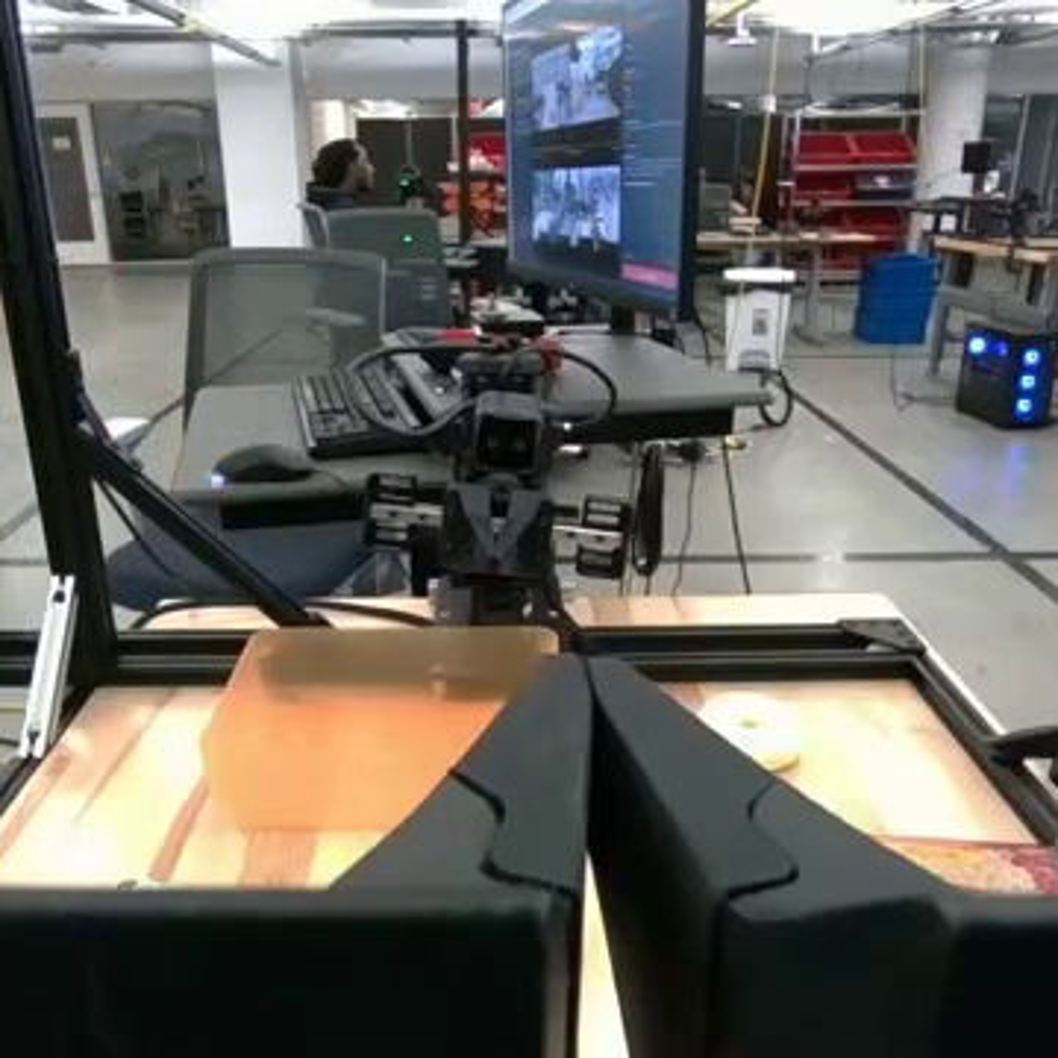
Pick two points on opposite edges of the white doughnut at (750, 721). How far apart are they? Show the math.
Actual size ~ 7.6 cm
Edges: (721, 697), (799, 755)
Size in pixels = sqrt((799 - 721)**2 + (755 - 697)**2) = 97 px
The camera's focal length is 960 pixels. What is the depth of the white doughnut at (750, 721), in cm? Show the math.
Distance from the camera = focal length * actual size / size in pixels = 960 * 7.6 / 97 = 75.2 cm
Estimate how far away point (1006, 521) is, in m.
3.546
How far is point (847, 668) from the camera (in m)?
0.849
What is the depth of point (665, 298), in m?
1.070
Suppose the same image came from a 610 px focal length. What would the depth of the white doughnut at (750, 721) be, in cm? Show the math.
Distance from the camera = focal length * actual size / size in pixels = 610 * 7.6 / 97 = 47.8 cm
